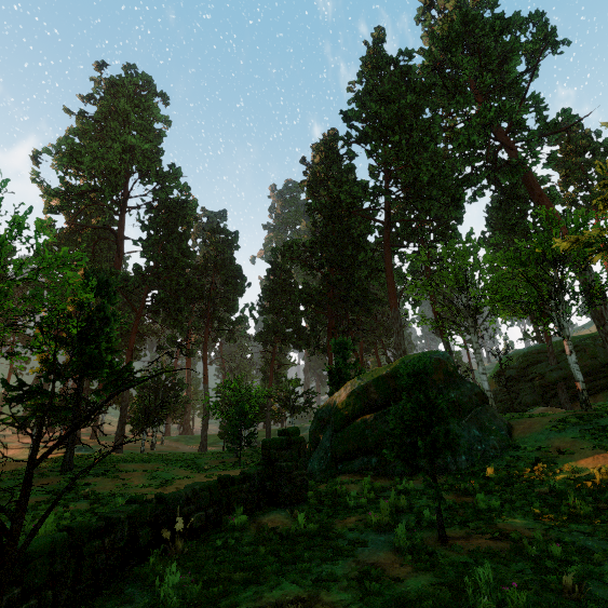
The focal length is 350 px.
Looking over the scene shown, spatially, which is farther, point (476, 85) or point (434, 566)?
point (476, 85)

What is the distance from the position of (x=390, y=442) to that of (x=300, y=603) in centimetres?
347

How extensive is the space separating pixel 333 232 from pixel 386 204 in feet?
21.1

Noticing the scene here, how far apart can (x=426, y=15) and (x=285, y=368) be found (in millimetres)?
57635

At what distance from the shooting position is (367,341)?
59726mm

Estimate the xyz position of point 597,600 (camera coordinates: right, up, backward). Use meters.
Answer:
(3.73, -3.76, -4.25)

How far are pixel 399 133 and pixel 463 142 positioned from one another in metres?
9.23

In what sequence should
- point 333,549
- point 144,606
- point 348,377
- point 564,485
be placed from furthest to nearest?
point 348,377
point 564,485
point 333,549
point 144,606

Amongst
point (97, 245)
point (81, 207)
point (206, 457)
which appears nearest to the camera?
point (206, 457)

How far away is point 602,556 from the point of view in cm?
558

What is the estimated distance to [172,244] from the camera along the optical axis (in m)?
40.9

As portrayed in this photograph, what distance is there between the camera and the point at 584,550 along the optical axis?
595 centimetres

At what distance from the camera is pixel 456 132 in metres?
40.2

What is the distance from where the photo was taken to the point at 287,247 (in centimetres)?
4212

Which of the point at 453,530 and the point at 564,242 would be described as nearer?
the point at 453,530

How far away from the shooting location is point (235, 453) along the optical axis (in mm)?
23915

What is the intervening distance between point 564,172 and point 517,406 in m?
30.0

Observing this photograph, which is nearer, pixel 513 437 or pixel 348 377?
pixel 513 437

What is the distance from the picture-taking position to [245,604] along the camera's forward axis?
4855 millimetres

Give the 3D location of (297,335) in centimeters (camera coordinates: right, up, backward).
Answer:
(-74, -397, -4407)

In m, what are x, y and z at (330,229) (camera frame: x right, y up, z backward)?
(2.99, 8.08, -37.30)

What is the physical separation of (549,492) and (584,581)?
571 centimetres

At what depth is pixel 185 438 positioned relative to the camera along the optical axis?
172 feet
